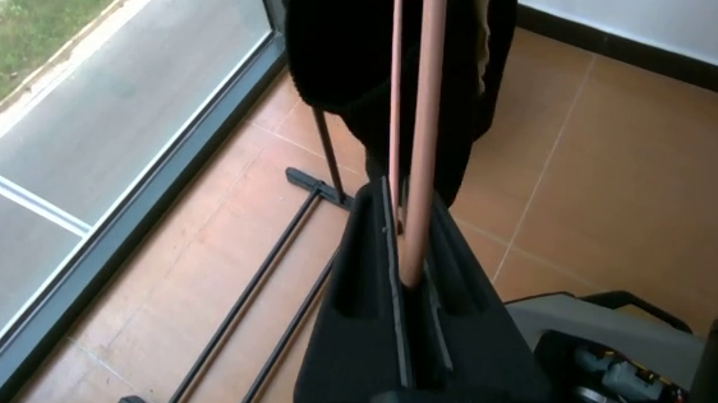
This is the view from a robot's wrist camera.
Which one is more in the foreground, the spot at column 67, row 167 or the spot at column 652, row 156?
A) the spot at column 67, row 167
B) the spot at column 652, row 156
A)
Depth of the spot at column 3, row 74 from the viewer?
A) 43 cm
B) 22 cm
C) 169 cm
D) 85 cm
D)
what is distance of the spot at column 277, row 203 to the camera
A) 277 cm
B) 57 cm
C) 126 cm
C)
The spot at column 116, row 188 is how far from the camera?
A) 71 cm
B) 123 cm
B)
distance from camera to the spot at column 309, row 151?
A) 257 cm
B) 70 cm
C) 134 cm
C)
